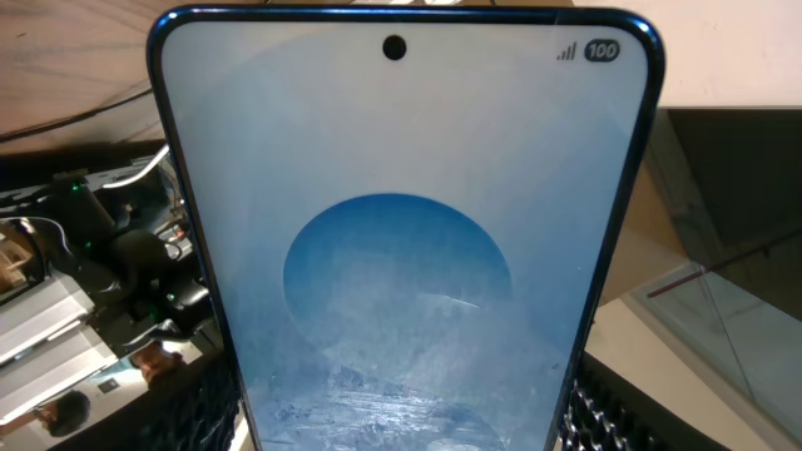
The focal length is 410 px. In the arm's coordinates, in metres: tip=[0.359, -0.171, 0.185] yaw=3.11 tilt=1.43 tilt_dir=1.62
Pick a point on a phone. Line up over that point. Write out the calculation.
Phone: pixel (401, 252)
Spot straight below the gripper: (400, 370)
Offset right in the image ≈ 0.018 m
Offset up in the image ≈ 0.011 m
Image right, in the arm's axes = (cos(yaw), sin(yaw)) = (cos(3.11), sin(3.11)) = (-1.000, 0.032)
Image up, in the arm's axes = (-sin(yaw), cos(yaw)) = (-0.032, -1.000)
Move = offset right · image right + offset up · image up = 0.018 · (-1.000, 0.032) + 0.011 · (-0.032, -1.000) = (-0.018, -0.010) m
New position = tip + move = (0.359, -0.171) + (-0.018, -0.010) = (0.341, -0.181) m
Distance to move = √((-0.018)² + (-0.010)²) = 0.021 m
Lined up before the move (within 0.02 m)? 0.021 ≥ 0.02, so no
